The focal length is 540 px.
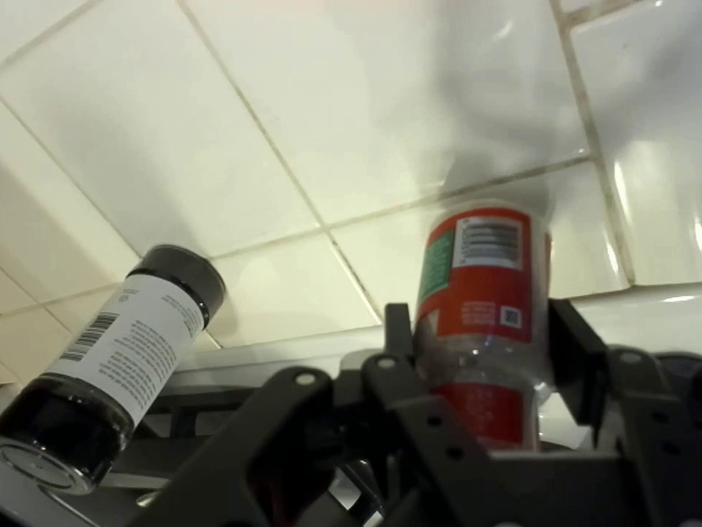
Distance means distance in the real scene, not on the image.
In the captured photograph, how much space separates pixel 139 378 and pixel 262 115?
4.72 inches

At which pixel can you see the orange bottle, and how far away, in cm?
(478, 293), 14.4 cm

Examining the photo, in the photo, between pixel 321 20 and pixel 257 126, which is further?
pixel 257 126

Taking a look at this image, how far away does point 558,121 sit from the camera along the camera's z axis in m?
0.17

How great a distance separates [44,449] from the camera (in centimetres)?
20.0

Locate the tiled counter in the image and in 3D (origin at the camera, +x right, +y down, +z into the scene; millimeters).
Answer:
(262, 213), at (-39, -22, 241)

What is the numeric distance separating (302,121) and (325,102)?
0.01 m

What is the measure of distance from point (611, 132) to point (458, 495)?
0.462ft

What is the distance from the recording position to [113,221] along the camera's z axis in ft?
0.91

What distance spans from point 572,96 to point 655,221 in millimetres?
58

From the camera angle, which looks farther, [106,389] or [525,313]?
[106,389]

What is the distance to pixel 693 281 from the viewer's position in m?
0.20

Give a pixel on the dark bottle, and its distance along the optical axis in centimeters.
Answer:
[105, 359], 22.5 centimeters

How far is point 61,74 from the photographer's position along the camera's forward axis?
224 millimetres

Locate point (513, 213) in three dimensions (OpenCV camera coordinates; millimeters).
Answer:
(51, -16, 164)

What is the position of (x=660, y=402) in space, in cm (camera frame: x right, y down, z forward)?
(5.8, 2.6, 9.7)

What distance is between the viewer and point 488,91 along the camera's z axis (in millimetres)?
174

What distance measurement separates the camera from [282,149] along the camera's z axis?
0.21 metres

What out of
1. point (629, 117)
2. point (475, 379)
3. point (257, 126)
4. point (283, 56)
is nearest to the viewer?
point (475, 379)

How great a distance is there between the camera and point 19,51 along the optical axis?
22.3 centimetres
